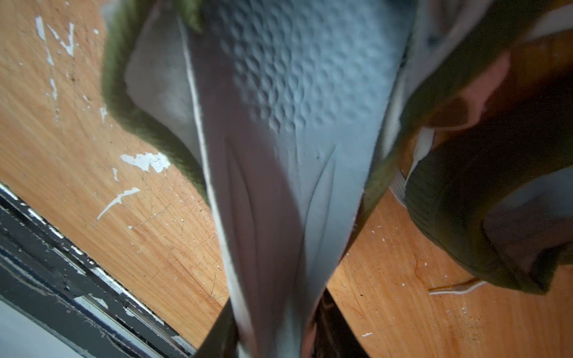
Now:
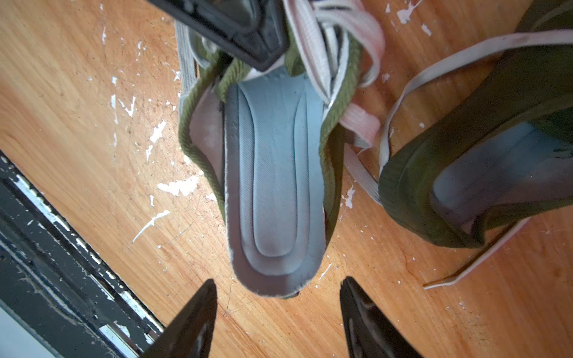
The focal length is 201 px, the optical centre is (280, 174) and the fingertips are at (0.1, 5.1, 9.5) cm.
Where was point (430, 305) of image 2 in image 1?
[431, 307]
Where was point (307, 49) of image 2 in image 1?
out of view
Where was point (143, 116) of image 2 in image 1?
[90, 57]
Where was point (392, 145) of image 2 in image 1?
[437, 133]
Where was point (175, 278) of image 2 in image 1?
[152, 261]
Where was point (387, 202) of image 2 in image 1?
[417, 210]
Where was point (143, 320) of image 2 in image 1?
[120, 295]
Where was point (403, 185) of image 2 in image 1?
[450, 198]
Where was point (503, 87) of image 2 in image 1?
out of view
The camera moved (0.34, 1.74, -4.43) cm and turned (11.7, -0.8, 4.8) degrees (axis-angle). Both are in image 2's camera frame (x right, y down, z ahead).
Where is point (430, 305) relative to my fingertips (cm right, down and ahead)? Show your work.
Same point in image 1: (431, 307)
Lens distortion: small
Corrected for the turn = (431, 307) rotated by (-11.7, 0.8, -4.8) degrees = (477, 361)
Shift in y = 361 − 305 = 56 px
Pixels from centre = 361 − 174 = 187 px
Depth = (focal length × move down − pixels from centre × move ahead) / shift = (201 × 1.74 − 187 × (-4.43)) / 56 = (349.74 − (-828.41)) / 56 = 1178.15 / 56 = 21.0 cm
Right of the camera ≈ 15.7 cm
Down from the camera ≈ 12.8 cm
Offset = (right, down, depth) − fingertips = (15.7, 12.8, 21.0) − (0.1, 5.1, 9.5) = (15.6, 7.7, 11.5) cm
If I closed now, would that point be between the fingertips? no
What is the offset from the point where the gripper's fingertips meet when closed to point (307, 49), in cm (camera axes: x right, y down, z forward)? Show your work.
Same point in image 1: out of view, so can't triangulate
Depth ≈ 7.6 cm
Right of the camera ≈ 1.0 cm
Down from the camera ≈ -4.4 cm
Offset = (right, down, depth) − fingertips = (1.0, -4.4, 7.6) − (0.1, 5.1, 9.5) = (0.9, -9.5, -1.9) cm
If I closed now, would that point be between the fingertips? no
